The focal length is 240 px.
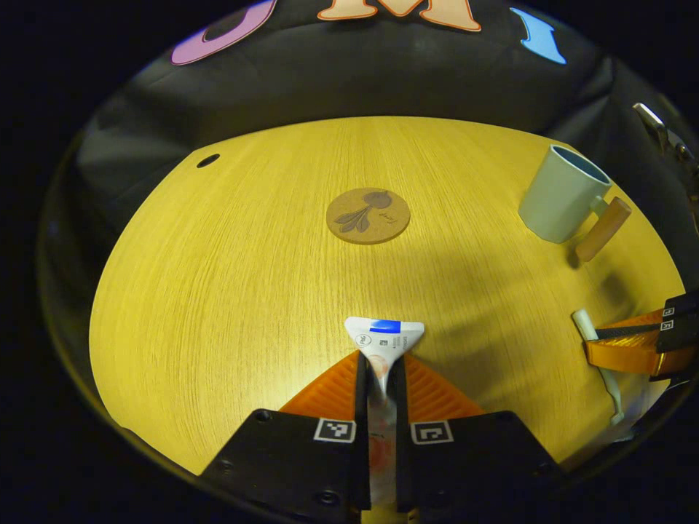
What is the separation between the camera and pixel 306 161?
0.305m

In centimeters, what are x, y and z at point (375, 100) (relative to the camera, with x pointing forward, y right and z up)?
(39.1, 3.8, 40.0)

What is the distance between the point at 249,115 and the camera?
391 mm

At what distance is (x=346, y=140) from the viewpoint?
0.346 meters

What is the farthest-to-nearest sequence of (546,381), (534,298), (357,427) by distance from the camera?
(534,298) → (546,381) → (357,427)

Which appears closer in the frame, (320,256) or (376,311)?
(376,311)

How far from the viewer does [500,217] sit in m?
0.203

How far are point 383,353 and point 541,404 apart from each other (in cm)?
13.0

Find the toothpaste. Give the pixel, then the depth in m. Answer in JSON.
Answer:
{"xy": [384, 335], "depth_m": 0.138}

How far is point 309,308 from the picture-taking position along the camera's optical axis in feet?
0.536

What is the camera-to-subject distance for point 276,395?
0.125m

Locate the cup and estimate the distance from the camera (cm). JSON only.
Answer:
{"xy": [561, 194], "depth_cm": 13.1}

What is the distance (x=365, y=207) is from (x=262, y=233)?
0.343ft

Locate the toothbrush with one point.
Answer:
(585, 325)

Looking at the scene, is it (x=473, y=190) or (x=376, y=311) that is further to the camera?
(x=473, y=190)

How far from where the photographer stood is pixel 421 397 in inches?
3.40

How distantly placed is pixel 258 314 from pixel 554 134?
83.9 cm

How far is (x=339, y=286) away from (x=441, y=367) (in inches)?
3.82

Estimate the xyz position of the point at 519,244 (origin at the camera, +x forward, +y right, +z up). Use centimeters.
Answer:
(17.9, 16.1, 2.0)

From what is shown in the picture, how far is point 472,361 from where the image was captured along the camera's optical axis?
0.125 meters
